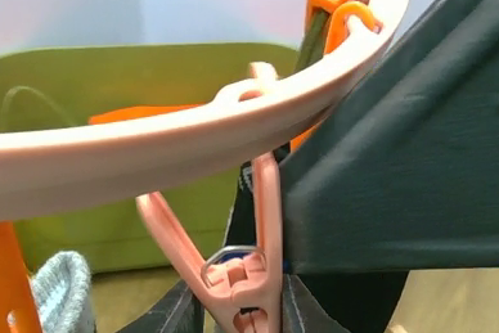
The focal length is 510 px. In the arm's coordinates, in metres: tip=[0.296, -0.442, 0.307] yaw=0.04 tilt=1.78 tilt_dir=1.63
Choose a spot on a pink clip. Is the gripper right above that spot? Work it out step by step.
Pink clip: pixel (241, 288)
Spot straight below the gripper: (241, 286)
Error right in the picture ≈ 0.000 m
Error up in the picture ≈ -0.011 m
Picture right, in the arm's axes = (cos(yaw), sin(yaw)) = (cos(0.04), sin(0.04)) = (0.999, 0.040)
Picture up, in the arm's axes = (-sin(yaw), cos(yaw)) = (-0.040, 0.999)
Move = error right × picture right + error up × picture up = 0.000 × (0.999, 0.040) + (-0.011) × (-0.040, 0.999) = (0.000, -0.011) m
New position = tip + move = (0.296, -0.442) + (0.000, -0.011) = (0.296, -0.453) m
Distance to move = √(0.000² + (-0.011)²) = 0.011 m
Lined up (within 0.02 m)? 0.011 < 0.02, so yes
